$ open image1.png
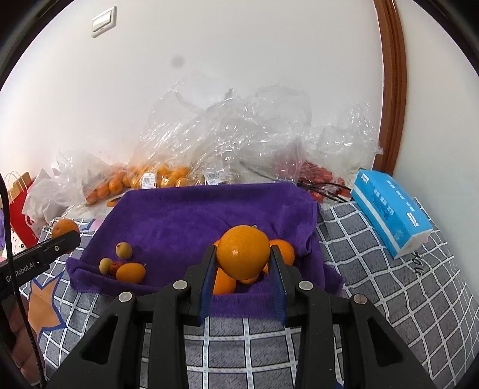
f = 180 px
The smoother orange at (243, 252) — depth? 0.099 m
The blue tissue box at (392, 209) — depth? 0.201 m
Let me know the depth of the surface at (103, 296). 0.177 m
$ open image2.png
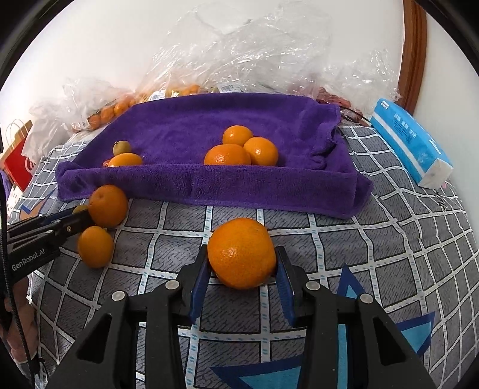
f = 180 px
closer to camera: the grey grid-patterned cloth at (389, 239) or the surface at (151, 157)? The grey grid-patterned cloth at (389, 239)
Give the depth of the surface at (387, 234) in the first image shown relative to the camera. 0.211 m
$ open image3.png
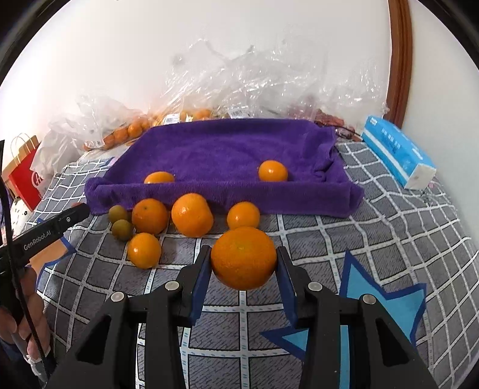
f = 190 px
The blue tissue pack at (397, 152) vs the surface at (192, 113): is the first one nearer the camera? Yep
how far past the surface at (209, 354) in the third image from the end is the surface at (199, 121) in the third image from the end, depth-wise 0.230 m
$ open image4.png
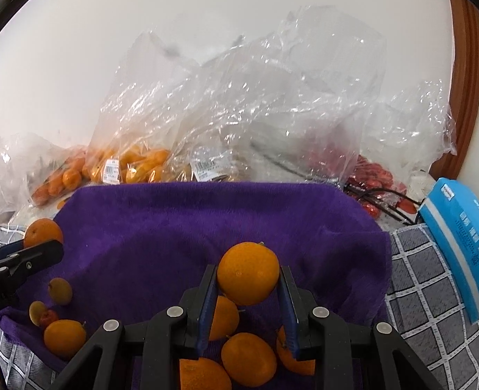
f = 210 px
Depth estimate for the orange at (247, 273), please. 0.096 m
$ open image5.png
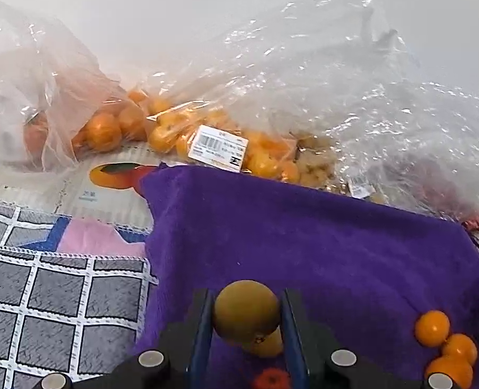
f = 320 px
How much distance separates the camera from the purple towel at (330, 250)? 0.286 m
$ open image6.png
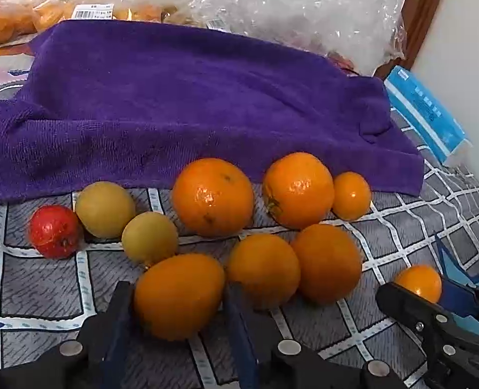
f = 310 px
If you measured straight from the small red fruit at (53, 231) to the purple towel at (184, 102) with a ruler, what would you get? 0.161 m
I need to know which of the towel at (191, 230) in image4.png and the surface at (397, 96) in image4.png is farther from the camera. The surface at (397, 96) in image4.png
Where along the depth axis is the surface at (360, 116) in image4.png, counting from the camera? 0.169 m
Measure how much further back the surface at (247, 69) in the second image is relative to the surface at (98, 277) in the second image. 0.153 m
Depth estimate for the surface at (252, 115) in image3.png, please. 0.355 m
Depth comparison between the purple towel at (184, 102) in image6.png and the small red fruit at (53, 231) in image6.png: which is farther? The purple towel
